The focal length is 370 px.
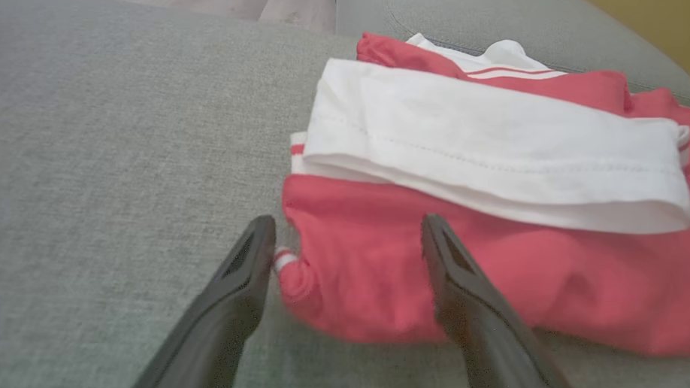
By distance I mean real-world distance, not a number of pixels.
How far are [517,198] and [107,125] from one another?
161mm

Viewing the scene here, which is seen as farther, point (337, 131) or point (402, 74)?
point (402, 74)

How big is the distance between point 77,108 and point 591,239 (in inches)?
8.27

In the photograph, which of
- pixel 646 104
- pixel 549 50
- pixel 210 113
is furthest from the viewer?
pixel 549 50

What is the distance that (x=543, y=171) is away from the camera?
12.5cm

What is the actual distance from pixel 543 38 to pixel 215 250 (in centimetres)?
55.5

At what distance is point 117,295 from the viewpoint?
102mm

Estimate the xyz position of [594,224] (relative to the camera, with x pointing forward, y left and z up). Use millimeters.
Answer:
(120, -83, -10)

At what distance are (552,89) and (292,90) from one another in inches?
6.35

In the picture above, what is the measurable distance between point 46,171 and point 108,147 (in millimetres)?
22

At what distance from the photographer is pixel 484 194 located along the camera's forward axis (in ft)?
0.39

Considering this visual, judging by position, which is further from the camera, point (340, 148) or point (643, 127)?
point (643, 127)

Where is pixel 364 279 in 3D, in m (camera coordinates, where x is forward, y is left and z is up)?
(0.097, -0.005, -0.023)

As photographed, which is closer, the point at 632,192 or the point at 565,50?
the point at 632,192

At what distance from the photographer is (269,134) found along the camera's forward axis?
164mm

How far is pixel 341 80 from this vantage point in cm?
13.9

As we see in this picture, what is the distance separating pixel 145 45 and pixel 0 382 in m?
0.19

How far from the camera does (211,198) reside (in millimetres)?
132

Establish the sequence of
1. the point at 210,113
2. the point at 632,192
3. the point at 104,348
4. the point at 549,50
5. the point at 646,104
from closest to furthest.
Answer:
the point at 104,348
the point at 632,192
the point at 210,113
the point at 646,104
the point at 549,50

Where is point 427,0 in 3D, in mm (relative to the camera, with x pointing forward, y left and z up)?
(534, -120, 283)

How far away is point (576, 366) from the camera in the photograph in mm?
110

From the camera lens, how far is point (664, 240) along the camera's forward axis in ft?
0.47

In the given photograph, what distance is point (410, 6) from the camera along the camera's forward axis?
52.4cm
